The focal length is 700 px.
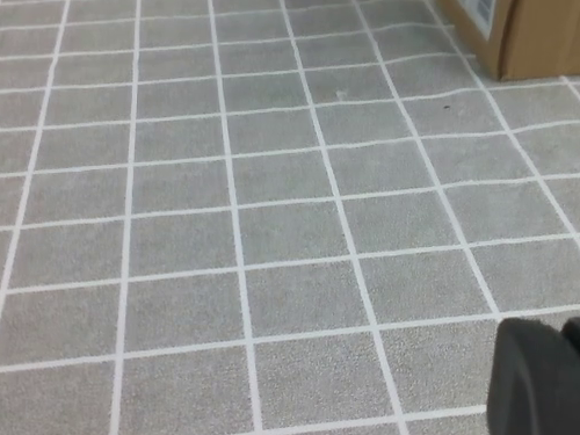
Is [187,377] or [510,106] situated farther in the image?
[510,106]

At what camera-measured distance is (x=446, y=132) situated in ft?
1.20

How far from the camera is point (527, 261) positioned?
0.975ft

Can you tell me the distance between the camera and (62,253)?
0.999ft

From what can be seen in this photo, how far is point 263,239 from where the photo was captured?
12.18 inches

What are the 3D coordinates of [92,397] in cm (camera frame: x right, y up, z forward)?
(-7.1, -6.4, 25.1)

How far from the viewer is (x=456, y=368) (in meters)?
0.26

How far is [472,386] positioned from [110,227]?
16.9 cm

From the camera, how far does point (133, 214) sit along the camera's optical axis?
32.3cm

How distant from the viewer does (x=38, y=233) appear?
31.4 centimetres

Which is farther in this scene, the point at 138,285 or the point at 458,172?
the point at 458,172

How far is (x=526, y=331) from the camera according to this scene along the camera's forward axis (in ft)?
0.34

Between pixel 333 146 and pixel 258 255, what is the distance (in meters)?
0.09

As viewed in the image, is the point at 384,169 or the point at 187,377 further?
the point at 384,169

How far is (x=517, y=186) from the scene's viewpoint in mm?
334

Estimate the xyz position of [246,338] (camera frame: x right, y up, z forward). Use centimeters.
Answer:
(-1.7, -4.6, 26.9)

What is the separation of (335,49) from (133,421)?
0.27 m

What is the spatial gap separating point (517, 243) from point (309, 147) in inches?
4.45

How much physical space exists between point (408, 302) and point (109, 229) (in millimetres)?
136

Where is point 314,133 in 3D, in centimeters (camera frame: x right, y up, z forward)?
(1.3, 4.4, 36.8)

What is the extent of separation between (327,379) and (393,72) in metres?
0.22

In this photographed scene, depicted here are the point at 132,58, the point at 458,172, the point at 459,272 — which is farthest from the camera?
the point at 132,58

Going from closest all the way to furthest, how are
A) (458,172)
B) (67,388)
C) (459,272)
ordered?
(67,388) < (459,272) < (458,172)
